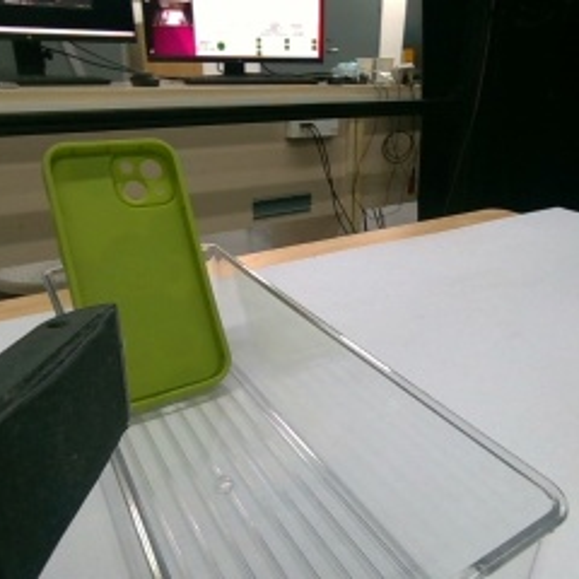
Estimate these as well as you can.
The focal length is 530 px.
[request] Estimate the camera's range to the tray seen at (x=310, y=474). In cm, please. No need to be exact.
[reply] About 25 centimetres.
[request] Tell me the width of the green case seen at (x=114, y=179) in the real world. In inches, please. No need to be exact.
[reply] That'd be about 3 inches.
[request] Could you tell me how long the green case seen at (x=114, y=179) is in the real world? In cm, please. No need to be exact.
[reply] About 15 centimetres, I think.
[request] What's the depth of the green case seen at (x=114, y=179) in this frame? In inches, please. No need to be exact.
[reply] Looks like 12 inches.
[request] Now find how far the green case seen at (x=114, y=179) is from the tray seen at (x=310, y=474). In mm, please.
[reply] Straight line: 200 millimetres.
